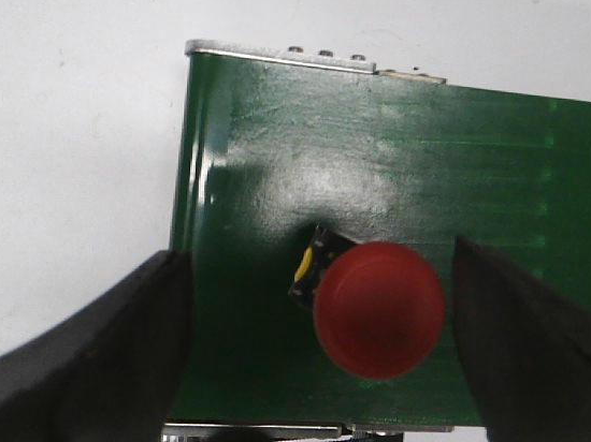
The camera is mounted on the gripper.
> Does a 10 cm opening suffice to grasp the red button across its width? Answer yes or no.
Yes.
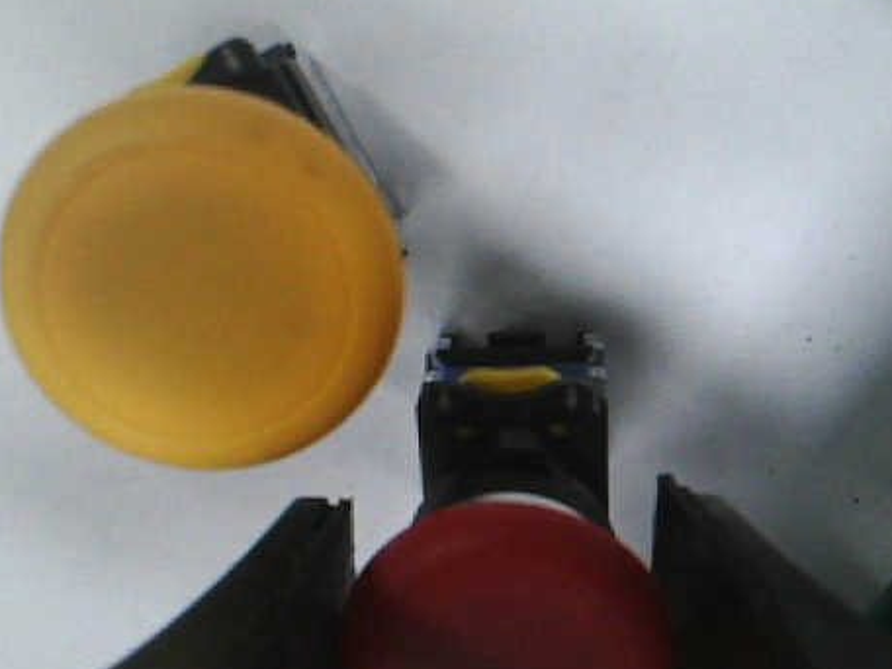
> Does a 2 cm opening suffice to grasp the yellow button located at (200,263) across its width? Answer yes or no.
No.
